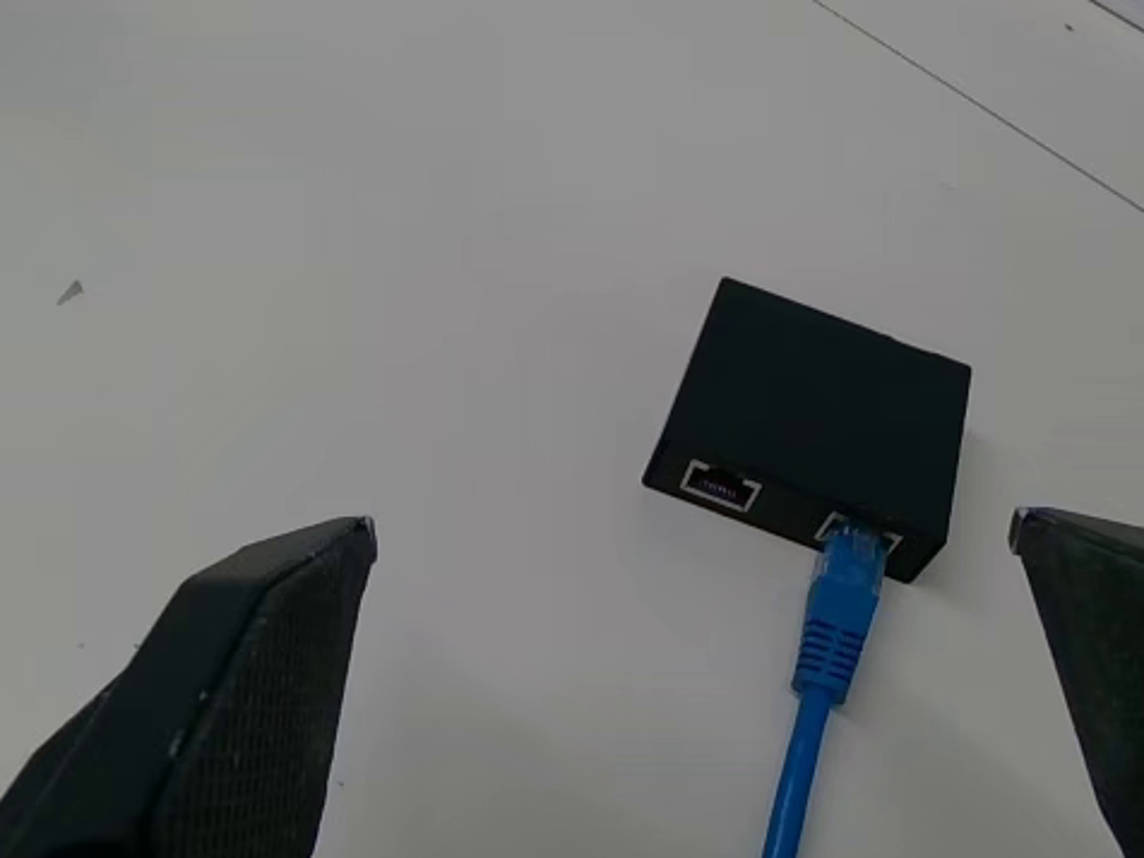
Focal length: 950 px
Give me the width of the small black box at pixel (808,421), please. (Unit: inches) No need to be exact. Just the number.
2
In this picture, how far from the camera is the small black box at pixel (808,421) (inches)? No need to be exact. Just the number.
7
